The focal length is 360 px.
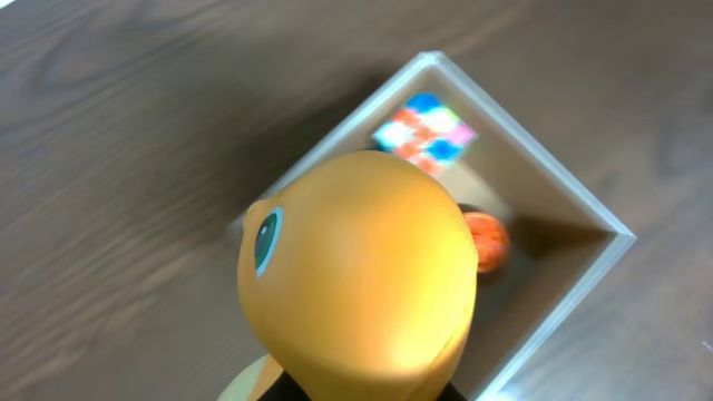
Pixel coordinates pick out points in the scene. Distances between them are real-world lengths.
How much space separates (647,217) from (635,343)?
4.63 inches

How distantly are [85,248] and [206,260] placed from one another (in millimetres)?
113

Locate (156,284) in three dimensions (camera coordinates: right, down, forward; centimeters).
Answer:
(-18.3, 7.5, 32.4)

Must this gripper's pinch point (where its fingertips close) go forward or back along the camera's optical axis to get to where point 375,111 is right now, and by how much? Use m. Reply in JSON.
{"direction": "forward", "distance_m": 0.171}

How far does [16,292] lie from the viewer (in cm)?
32.1

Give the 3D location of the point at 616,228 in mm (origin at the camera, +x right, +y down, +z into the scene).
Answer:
(169, 18, 235)

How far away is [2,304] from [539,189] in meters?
0.466

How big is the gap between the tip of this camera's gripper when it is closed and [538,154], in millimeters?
206

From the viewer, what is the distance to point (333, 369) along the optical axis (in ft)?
0.220

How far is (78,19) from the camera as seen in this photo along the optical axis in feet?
1.227

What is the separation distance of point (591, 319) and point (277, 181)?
31.4 centimetres

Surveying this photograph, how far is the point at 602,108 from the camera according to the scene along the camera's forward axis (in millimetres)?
364

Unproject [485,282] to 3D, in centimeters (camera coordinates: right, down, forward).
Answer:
(11.3, 7.3, 32.6)

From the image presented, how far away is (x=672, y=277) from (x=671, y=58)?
0.228 m

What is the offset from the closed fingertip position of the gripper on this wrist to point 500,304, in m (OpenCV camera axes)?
(0.127, 0.058, 0.225)

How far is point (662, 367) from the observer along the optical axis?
1.039 feet

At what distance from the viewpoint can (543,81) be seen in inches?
14.51

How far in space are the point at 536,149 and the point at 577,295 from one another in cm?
10.0

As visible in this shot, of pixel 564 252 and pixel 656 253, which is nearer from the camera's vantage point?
pixel 564 252

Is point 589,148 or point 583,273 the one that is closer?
point 583,273

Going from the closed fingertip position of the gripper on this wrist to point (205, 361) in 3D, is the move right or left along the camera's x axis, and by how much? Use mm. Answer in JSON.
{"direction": "left", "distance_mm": 133}

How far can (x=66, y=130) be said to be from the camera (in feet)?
1.151

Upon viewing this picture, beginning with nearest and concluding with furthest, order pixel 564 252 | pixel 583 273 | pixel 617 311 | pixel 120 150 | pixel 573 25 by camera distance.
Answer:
1. pixel 583 273
2. pixel 564 252
3. pixel 617 311
4. pixel 120 150
5. pixel 573 25

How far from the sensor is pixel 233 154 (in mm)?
349

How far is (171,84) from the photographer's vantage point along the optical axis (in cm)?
36.2

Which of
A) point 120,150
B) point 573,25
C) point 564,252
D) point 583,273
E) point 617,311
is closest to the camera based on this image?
point 583,273

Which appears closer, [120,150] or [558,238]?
[558,238]
